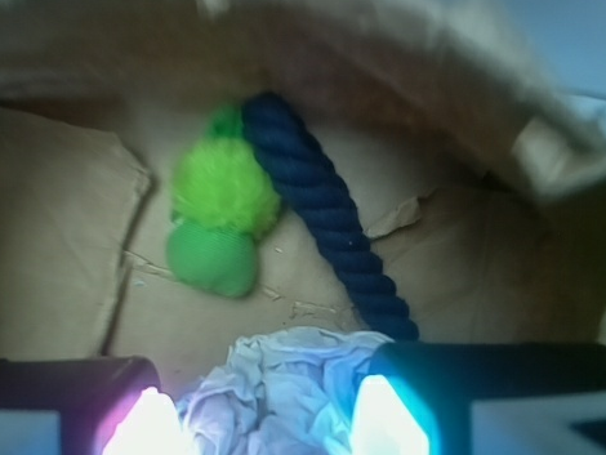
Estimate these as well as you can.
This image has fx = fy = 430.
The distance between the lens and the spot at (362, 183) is 17 centimetres.
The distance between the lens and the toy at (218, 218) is 15 centimetres.
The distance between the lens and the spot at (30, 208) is 18 centimetres.
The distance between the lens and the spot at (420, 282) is 18 centimetres.
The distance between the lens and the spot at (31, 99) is 18 centimetres.
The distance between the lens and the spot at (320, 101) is 17 centimetres.
